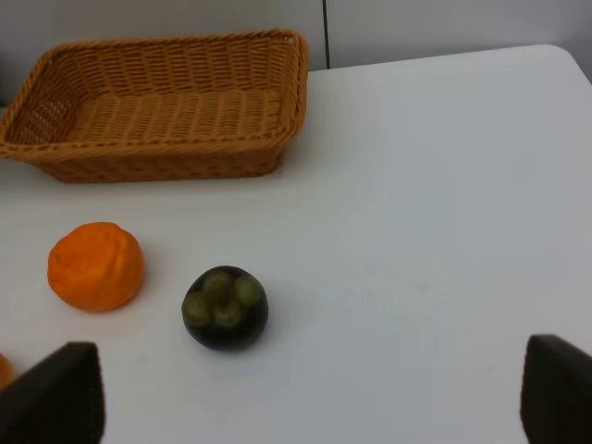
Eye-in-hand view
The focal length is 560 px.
side shift to align with the mangosteen at [226, 308] - 4.5 cm to the left
the mangosteen at [226, 308] distance from viewpoint - 38.6 cm
